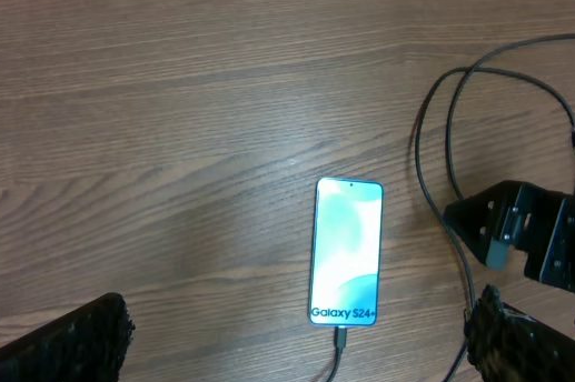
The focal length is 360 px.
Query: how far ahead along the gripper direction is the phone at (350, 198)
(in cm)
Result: around 28.3 centimetres
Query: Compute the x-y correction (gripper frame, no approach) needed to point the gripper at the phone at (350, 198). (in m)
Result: 0.050 metres to the right and 0.115 metres down
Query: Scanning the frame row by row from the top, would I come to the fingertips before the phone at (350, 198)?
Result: no
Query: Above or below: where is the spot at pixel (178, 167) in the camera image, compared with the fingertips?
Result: above
